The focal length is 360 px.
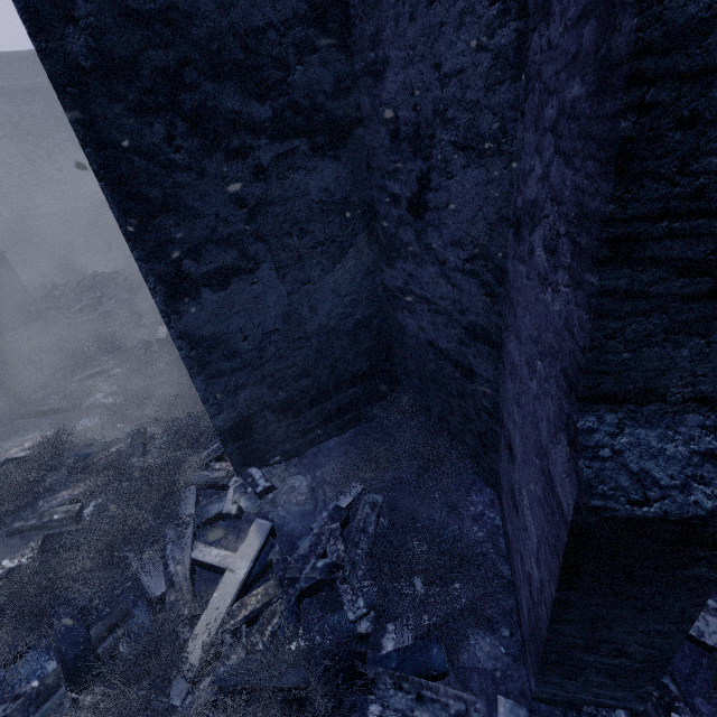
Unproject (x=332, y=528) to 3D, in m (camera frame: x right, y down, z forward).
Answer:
(-0.27, 1.71, 3.61)

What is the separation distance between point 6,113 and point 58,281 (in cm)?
1201

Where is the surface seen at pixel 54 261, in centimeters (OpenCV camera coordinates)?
(-1568, -500, 1848)

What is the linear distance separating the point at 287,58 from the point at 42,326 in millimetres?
10843

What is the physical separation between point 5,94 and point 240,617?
29666 millimetres

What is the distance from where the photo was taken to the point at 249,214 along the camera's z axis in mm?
3424

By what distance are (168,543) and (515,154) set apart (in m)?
4.60

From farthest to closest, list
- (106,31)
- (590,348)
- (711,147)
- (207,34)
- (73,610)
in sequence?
(73,610) > (207,34) > (106,31) > (590,348) > (711,147)

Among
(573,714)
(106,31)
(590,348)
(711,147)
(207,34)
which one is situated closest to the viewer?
(711,147)

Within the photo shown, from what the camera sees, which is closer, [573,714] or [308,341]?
[573,714]

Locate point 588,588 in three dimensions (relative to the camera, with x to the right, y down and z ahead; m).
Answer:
(1.11, 1.11, 1.73)

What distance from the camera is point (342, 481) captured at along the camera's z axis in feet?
14.3

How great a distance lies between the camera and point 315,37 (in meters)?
3.15

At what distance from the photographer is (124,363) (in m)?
7.33

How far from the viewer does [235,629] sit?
9.83 ft

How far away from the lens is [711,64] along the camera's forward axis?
0.89m

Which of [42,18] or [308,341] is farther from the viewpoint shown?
[308,341]

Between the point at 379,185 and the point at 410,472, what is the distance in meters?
3.11

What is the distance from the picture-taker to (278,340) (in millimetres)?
4043

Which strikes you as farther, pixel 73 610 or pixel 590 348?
pixel 73 610

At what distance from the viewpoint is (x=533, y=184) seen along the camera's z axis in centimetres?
191

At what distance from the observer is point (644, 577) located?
5.28 ft

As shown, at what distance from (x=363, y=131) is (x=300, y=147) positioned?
2.31 ft
